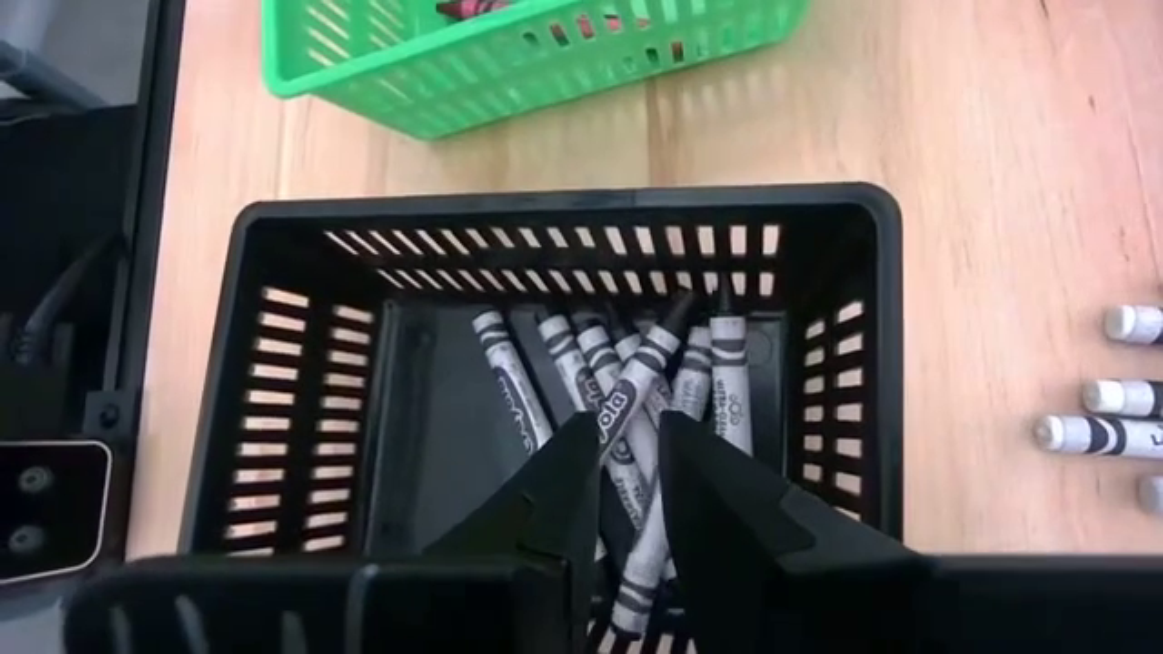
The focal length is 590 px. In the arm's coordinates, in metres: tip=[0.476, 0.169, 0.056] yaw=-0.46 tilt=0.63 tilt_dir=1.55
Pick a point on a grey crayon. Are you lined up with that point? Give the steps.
Grey crayon: at (622, 456)
Going straight down, the gripper lands at: (680, 437)
Gap right in the picture ≈ -0.012 m
Gap up in the picture ≈ -0.005 m
Picture right, in the arm's axes = (cos(yaw), sin(yaw)) = (cos(-0.46), sin(-0.46)) = (0.896, -0.444)
Picture up, in the arm's axes = (-sin(yaw), cos(yaw)) = (0.444, 0.896)
Move = gap right * picture right + gap up * picture up = -0.012 * (0.896, -0.444) + (-0.005) * (0.444, 0.896) = (-0.013, 0.001) m
Target = tip + move = (0.476, 0.169) + (-0.013, 0.001) = (0.463, 0.170) m
Length of the move = sqrt((-0.013)^2 + 0.001^2) = 0.013 m
Lined up (within 0.02 m)? 0.013 < 0.02, so yes
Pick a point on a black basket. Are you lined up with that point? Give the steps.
Black basket: at (273, 436)
Going straight down, the gripper lands at: (680, 437)
Gap right in the picture ≈ -0.102 m
Gap up in the picture ≈ 0.000 m
Picture right, in the arm's axes = (cos(yaw), sin(yaw)) = (cos(-0.46), sin(-0.46)) = (0.896, -0.444)
Picture up, in the arm's axes = (-sin(yaw), cos(yaw)) = (0.444, 0.896)
Move = gap right * picture right + gap up * picture up = -0.102 * (0.896, -0.444) + 0.000 * (0.444, 0.896) = (-0.091, 0.045) m
Target = tip + move = (0.476, 0.169) + (-0.091, 0.045) = (0.385, 0.214) m
Length of the move = sqrt((-0.091)^2 + 0.045^2) = 0.102 m
Lined up (within 0.02 m)? 0.102 >= 0.02, so no
